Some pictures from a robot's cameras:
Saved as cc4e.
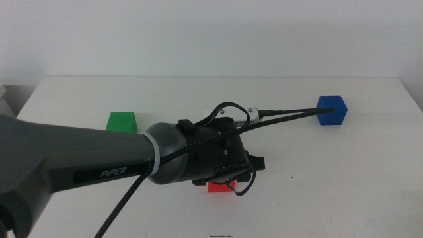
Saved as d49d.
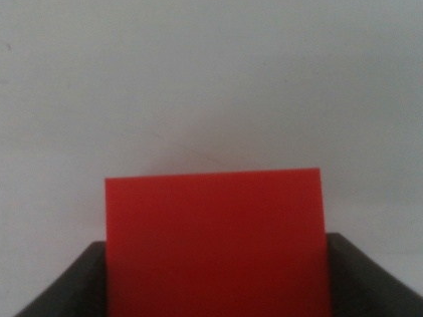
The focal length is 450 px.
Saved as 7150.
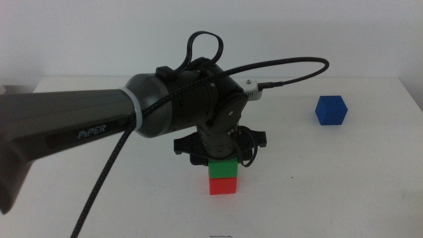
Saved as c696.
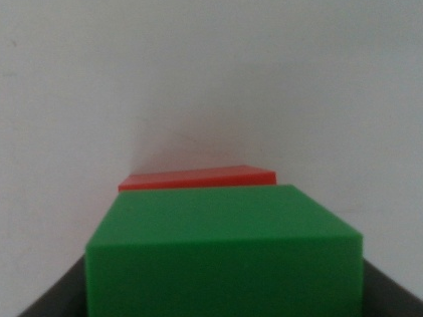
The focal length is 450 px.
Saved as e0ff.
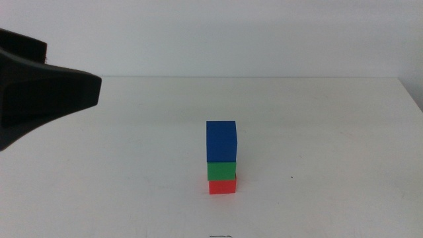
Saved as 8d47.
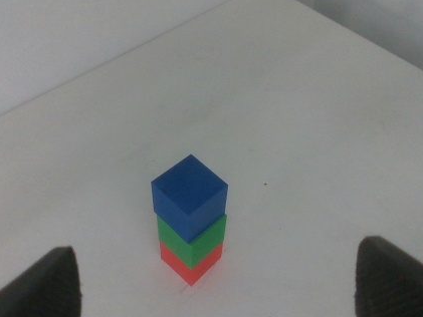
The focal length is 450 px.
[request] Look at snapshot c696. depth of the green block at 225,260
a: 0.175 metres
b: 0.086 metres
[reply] b
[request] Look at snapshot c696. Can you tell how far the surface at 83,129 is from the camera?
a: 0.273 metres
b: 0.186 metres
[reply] b
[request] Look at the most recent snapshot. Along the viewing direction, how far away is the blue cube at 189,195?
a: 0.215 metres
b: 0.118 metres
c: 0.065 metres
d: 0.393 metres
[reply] d
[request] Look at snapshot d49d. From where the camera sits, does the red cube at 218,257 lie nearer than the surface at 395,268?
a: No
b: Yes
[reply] b
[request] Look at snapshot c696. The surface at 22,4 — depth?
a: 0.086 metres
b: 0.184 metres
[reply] b
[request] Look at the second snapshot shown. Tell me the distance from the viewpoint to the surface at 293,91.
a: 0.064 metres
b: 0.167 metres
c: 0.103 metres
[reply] b
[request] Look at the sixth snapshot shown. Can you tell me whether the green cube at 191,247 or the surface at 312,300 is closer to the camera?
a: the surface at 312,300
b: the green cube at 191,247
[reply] b
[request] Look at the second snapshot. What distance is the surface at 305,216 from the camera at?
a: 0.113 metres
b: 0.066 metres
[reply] a
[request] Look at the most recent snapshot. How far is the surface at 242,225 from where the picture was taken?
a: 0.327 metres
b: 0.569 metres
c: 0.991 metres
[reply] b
